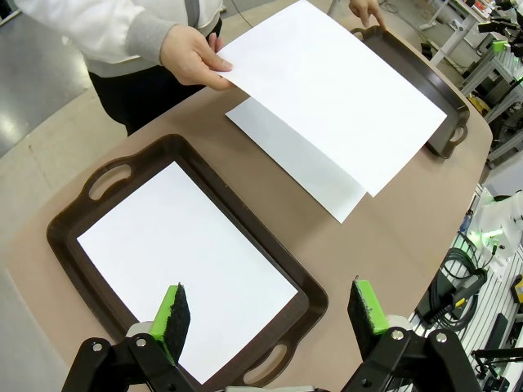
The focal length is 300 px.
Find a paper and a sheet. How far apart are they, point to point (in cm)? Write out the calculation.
Paper: at (166, 237), depth ~ 44.0 cm
Sheet: at (337, 191), depth ~ 53.3 cm
Gap in the image plane ~ 29.7 cm
Depth gap = 53.3 - 44.0 = 9.3 cm
Total distance = sqrt(gap in the image plane**2 + depth gap**2) = sqrt(29.7**2 + 9.3**2) = 31.1 cm
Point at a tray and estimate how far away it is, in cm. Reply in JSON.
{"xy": [306, 309], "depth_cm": 44.2}
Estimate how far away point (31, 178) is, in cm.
126.3
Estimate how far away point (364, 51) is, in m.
0.40
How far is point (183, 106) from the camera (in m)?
0.53
